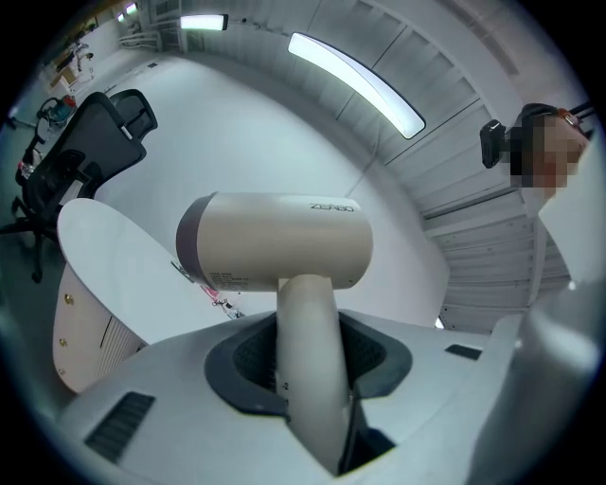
(1) Give the range difference of point (398, 204) relative to the hair dryer @ (276, 241).
A. 24.4 inches
B. 44.0 inches
Solution: B
(2) Which is nearer to the camera, would you say: point (280, 229) or point (351, 117)?
A. point (351, 117)
B. point (280, 229)
Solution: B
(3) Point (347, 223) to the hair dryer @ (276, 241), how far?
A. 2.0 inches
B. 2.9 inches
C. 4.2 inches
Solution: A
